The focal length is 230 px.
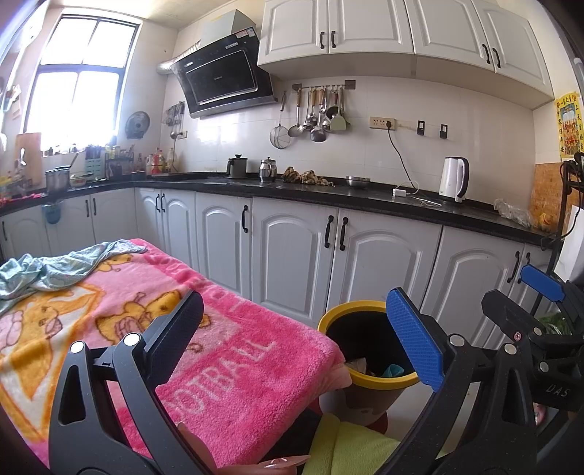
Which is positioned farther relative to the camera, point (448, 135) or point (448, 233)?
point (448, 135)

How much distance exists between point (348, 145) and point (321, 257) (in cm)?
76.7

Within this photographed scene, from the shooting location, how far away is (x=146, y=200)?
1.448 metres

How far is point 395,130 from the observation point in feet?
3.709

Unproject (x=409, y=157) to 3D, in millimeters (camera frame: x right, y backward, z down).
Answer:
(683, -1129, -436)

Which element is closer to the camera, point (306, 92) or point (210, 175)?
point (306, 92)

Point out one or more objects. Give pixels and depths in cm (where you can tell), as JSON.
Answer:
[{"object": "white kettle", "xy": [452, 179], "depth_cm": 88.9}, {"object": "black counter", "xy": [365, 201], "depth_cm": 75.9}, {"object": "crumpled light-blue cloth", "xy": [55, 271]}, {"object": "pink blanket", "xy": [243, 371], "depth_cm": 26.3}]

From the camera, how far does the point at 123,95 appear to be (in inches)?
58.95

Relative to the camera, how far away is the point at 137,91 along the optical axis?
5.338 feet

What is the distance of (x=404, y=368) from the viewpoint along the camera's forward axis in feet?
1.467

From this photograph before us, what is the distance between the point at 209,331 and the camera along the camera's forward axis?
0.334m

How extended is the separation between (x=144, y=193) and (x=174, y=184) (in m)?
0.475

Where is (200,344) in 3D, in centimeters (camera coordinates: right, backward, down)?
(-14.4, -30.2, 17.6)

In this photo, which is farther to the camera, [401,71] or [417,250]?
[401,71]

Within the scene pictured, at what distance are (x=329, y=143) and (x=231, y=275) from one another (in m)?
0.990

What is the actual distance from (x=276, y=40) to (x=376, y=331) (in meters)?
1.522

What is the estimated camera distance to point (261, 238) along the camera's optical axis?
101.8 cm

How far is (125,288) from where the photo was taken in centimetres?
40.3
